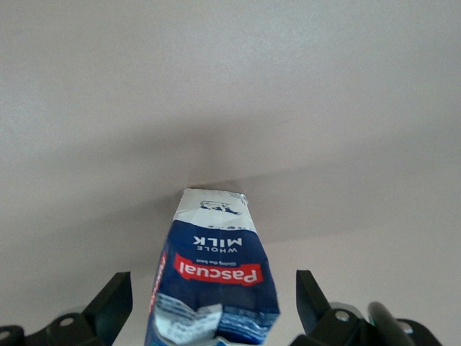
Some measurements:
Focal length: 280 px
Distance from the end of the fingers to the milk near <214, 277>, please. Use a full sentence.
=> From the fingertips, the distance to the milk near <214, 277> comes to 0.001 m.
